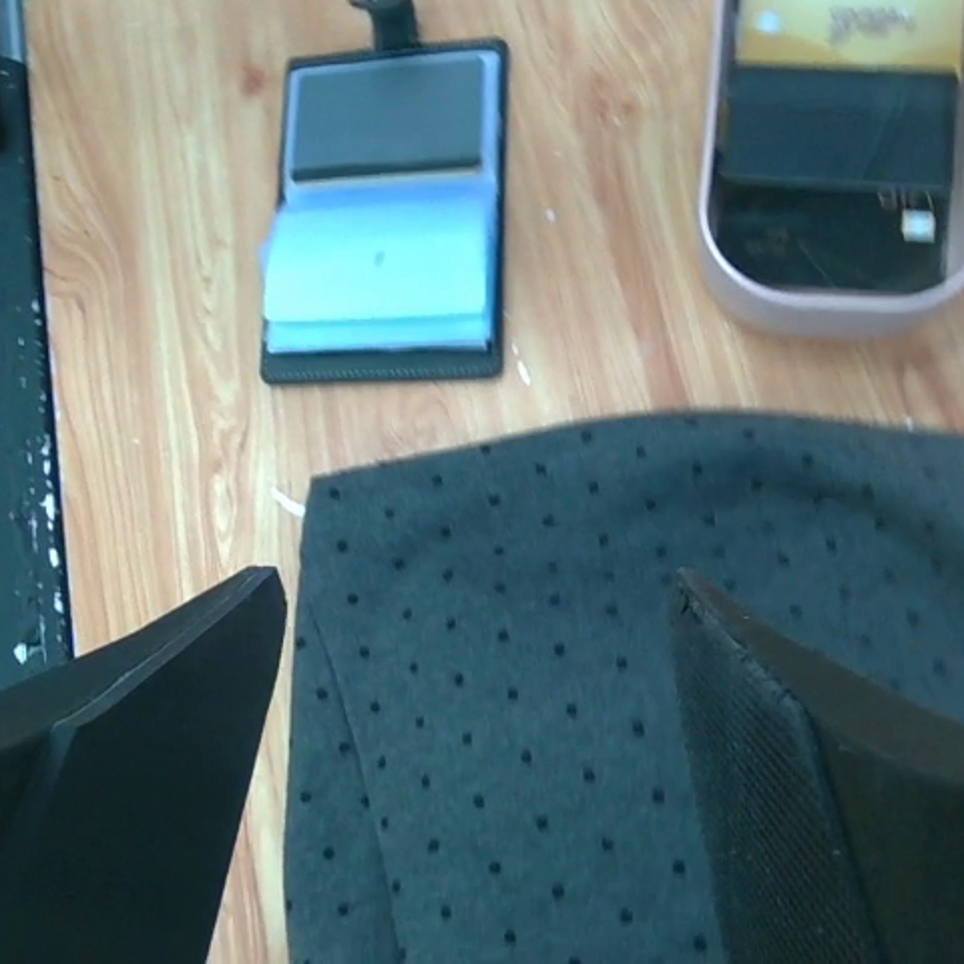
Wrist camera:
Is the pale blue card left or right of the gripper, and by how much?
46 mm left
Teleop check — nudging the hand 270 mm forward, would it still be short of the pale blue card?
no
